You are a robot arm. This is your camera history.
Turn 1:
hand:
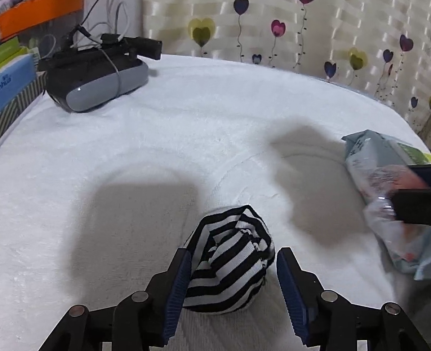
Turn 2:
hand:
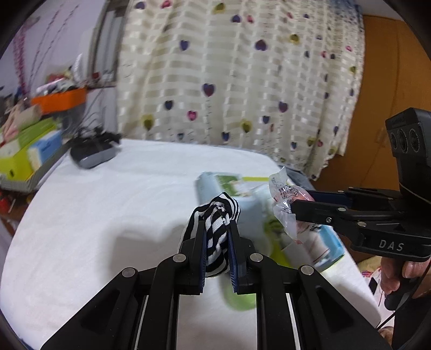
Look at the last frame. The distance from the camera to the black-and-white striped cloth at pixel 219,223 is 11.4 centimeters.
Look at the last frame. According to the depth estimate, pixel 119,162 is 40.9 centimeters from the camera.
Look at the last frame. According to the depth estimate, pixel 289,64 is 64.7 centimeters from the camera.
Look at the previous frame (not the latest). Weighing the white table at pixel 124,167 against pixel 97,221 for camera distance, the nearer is pixel 97,221.
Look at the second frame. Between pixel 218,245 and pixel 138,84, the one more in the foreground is pixel 218,245.
